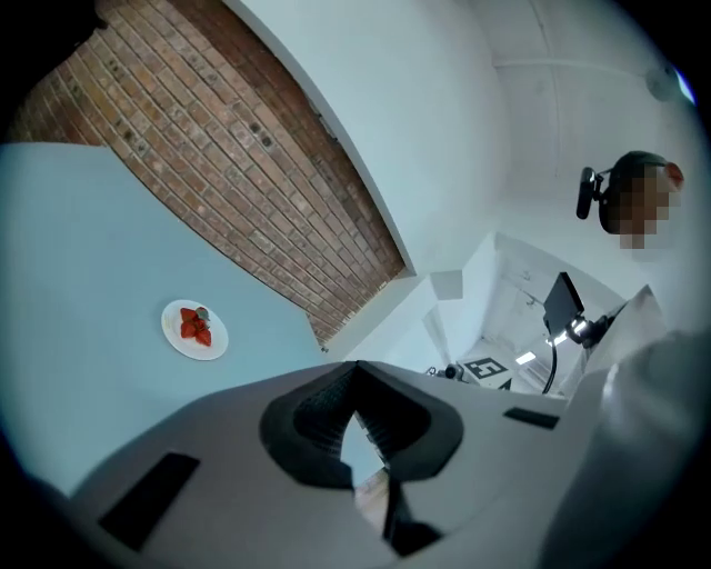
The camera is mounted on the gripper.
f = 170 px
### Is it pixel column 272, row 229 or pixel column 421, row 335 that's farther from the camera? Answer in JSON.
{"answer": "pixel column 421, row 335"}

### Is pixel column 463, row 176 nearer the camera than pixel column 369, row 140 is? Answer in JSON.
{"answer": false}

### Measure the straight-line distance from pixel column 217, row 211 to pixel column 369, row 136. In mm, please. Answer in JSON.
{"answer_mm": 646}

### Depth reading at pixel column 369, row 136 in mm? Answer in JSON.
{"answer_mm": 520}

